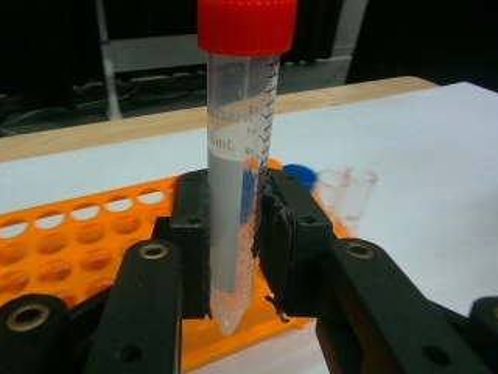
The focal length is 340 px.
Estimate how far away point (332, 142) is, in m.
0.403
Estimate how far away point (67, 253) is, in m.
0.196
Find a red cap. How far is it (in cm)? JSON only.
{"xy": [246, 27], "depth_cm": 6.1}
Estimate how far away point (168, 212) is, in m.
0.227
